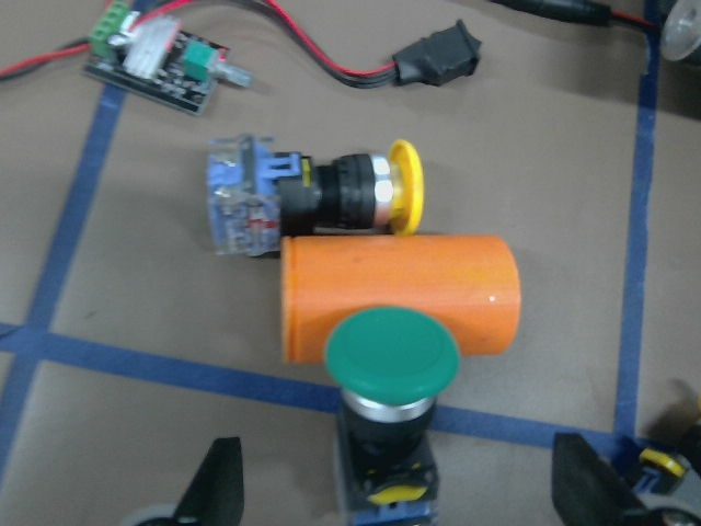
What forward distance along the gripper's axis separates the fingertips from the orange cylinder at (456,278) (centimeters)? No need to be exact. Approx. 2 cm.
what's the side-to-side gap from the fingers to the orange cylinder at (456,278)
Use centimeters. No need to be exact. Right: 2 cm.
